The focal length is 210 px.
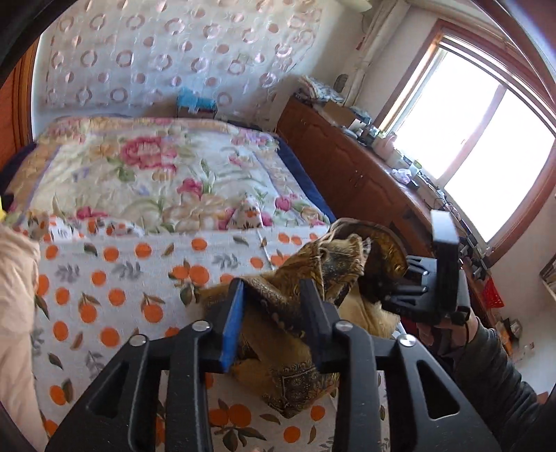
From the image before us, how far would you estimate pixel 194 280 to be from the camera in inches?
8.72

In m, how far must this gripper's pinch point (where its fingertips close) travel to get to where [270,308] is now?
0.01

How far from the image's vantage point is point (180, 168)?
74.0cm

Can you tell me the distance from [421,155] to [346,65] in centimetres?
120.0

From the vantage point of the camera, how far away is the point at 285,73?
60.93 inches

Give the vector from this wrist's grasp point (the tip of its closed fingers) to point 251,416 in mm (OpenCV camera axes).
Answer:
(-20, 136, 16)

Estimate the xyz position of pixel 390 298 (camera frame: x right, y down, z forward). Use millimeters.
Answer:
(130, 71, 203)

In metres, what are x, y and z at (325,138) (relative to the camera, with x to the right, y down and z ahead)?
(0.414, -0.763, 1.555)

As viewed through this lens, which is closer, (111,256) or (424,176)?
(111,256)

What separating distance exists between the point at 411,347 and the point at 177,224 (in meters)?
0.61

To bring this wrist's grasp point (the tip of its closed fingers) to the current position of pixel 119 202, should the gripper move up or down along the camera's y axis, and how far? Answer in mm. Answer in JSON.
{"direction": "up", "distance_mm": 130}

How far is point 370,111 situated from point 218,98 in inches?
53.10

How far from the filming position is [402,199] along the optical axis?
1130mm

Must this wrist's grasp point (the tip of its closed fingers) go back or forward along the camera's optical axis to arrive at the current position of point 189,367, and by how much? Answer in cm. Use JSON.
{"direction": "back", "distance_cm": 7.6}

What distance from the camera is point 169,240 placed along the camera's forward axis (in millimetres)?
237

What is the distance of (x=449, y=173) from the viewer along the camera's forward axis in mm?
1179

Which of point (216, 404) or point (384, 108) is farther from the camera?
point (384, 108)

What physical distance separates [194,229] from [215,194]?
0.19m

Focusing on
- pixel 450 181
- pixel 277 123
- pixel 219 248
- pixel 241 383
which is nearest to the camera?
pixel 241 383

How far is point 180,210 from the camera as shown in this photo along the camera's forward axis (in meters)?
0.61

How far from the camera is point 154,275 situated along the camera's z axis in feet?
0.66

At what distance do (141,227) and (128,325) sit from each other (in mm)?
436

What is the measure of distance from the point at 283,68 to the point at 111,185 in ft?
5.71

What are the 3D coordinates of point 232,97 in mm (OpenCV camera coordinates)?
(-354, -1187, 1571)

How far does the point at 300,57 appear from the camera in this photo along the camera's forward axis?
4.767ft

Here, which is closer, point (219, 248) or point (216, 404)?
point (216, 404)

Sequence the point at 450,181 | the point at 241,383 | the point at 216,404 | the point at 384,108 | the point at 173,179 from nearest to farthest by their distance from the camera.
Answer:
the point at 216,404, the point at 241,383, the point at 173,179, the point at 450,181, the point at 384,108
